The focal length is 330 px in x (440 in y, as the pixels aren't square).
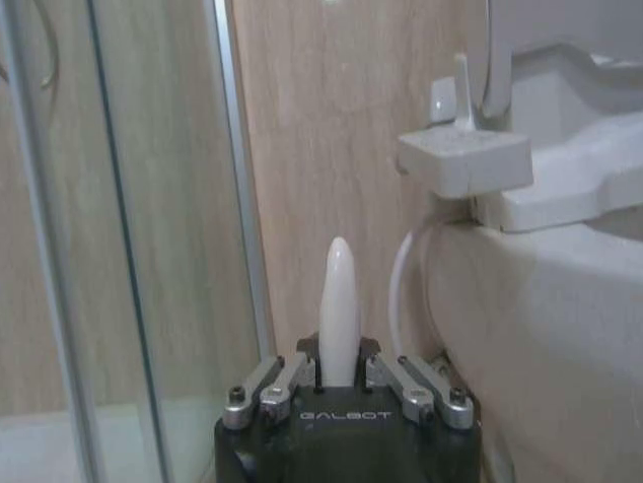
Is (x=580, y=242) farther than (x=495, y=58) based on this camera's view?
No

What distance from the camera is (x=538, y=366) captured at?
11.24 inches

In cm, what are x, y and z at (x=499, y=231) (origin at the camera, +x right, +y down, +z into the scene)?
(19.6, -0.7, 35.8)

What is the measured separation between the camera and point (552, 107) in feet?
1.175

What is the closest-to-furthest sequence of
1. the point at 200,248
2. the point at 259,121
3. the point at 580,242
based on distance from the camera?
the point at 580,242, the point at 200,248, the point at 259,121

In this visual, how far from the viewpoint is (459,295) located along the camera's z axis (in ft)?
1.420

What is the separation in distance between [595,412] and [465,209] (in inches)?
10.54

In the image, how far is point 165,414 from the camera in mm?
455

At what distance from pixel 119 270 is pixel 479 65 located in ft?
1.484

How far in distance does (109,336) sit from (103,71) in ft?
0.738

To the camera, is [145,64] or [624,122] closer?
[624,122]

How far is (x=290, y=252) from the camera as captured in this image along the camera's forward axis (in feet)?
2.262

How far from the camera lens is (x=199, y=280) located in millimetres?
585

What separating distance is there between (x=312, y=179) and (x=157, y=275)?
13.16 inches

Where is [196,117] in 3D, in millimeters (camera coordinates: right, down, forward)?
(-235, -173, 613)

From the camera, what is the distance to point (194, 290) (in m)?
0.570

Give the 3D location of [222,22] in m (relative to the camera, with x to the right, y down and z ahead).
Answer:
(-0.207, -0.340, 0.684)

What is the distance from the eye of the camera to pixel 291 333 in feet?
2.262

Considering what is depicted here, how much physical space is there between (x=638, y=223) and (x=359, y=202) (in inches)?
16.74

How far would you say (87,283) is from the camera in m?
0.332

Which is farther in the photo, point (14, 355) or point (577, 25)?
point (14, 355)

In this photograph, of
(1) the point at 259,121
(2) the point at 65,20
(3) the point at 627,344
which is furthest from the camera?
(1) the point at 259,121

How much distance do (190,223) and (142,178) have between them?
13.4 cm
